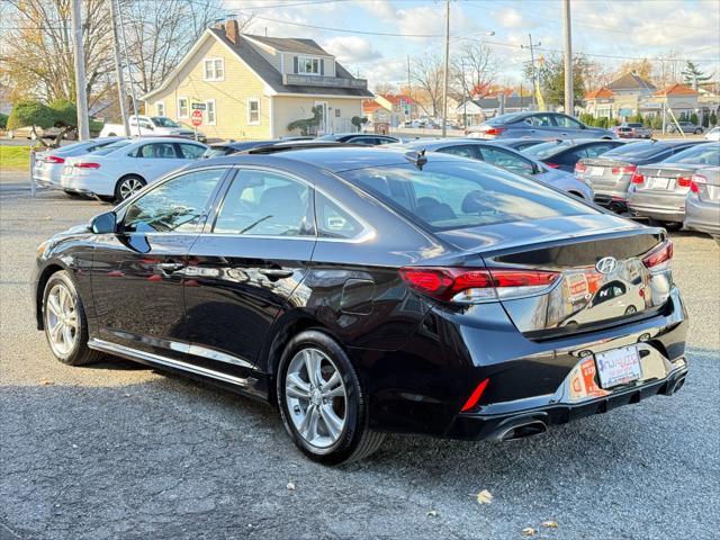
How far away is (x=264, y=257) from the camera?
4480 millimetres

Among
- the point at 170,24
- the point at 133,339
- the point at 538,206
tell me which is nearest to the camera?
the point at 538,206

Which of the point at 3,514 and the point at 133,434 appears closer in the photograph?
the point at 3,514

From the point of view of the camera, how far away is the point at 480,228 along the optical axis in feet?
13.5

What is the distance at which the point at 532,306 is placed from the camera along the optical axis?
3721 millimetres

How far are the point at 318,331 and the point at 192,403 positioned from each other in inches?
58.1

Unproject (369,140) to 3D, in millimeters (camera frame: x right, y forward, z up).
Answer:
(230, 20062, 3128)

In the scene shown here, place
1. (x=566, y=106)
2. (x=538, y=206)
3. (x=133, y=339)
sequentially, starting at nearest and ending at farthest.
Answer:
1. (x=538, y=206)
2. (x=133, y=339)
3. (x=566, y=106)

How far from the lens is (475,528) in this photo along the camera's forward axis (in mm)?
3551

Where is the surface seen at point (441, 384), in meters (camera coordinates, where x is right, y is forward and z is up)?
(0.36, 3.72, -0.51)

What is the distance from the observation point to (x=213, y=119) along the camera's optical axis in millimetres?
57875

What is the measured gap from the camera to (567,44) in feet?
94.8

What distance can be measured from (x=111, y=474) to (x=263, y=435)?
0.89m

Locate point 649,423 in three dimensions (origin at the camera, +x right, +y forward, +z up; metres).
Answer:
(1.68, 4.83, -0.89)

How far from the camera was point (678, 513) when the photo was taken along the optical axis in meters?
3.70

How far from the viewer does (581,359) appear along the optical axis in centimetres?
383

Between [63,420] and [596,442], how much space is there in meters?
3.07

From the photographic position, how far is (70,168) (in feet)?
62.7

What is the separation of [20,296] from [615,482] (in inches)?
267

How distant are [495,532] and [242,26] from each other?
70020mm

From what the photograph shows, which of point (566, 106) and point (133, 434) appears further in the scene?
point (566, 106)

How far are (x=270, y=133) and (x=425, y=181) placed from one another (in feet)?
169

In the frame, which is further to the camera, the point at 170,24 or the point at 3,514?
the point at 170,24
